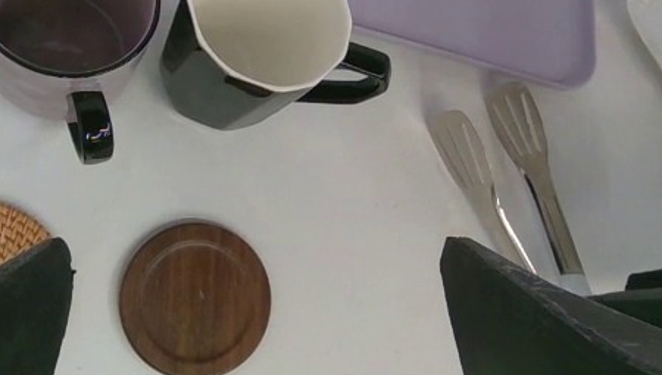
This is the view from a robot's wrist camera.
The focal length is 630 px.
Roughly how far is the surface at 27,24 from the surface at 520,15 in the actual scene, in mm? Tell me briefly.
Somewhere around 369 mm.

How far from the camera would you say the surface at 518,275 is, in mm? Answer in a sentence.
The depth is 118 mm.

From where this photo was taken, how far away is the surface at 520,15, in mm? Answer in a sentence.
It's 518 mm away.

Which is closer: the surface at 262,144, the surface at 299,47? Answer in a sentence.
The surface at 299,47 is nearer the lens.

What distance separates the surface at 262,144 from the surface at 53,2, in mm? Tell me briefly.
152 mm or so.

